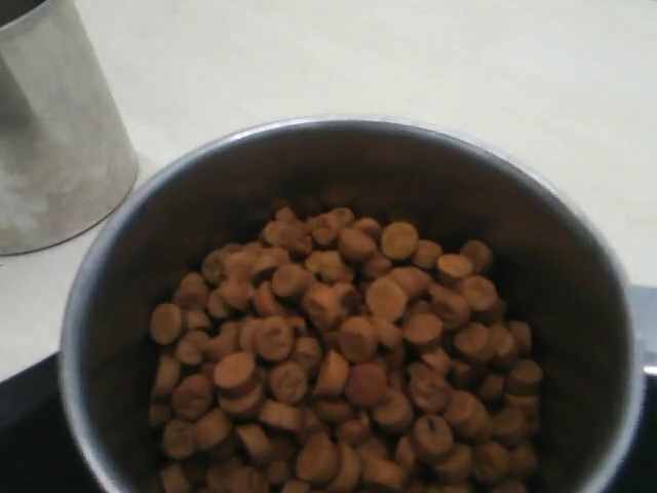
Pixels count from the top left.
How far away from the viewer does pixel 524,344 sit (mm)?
101
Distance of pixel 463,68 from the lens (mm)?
274
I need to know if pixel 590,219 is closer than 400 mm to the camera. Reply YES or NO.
YES.
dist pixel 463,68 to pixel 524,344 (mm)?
207
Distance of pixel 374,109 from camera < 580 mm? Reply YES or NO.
YES.
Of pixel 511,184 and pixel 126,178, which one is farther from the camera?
pixel 126,178
